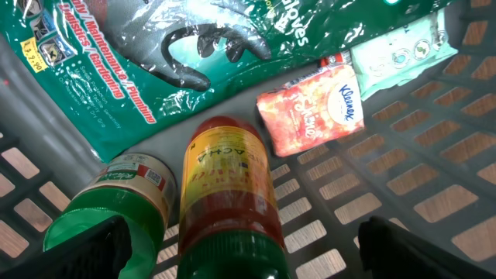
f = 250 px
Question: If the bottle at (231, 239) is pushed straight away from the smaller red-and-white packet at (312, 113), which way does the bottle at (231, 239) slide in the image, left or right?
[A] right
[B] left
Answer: B

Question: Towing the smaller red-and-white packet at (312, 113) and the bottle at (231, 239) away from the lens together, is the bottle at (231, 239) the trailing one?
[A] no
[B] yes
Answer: B

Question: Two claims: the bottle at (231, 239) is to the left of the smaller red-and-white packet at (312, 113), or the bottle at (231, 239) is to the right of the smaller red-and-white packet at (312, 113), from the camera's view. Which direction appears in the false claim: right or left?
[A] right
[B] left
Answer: A

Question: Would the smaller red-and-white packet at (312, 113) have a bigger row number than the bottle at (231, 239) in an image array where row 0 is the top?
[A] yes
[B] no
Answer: B

